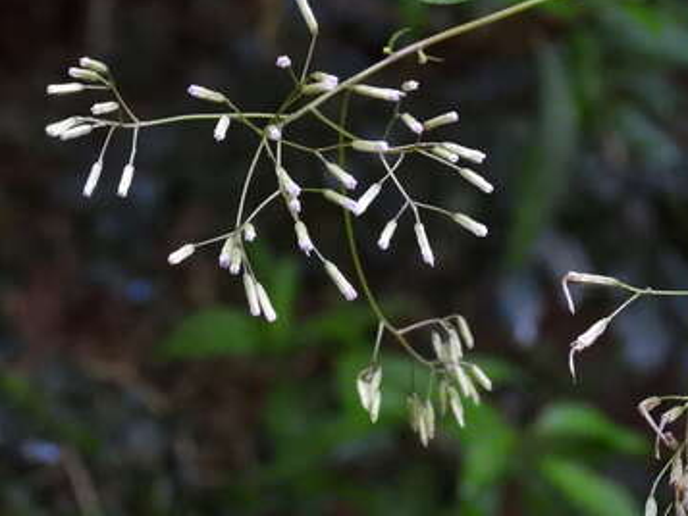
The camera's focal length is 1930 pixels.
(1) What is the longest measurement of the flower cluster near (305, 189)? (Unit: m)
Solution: 0.081 m
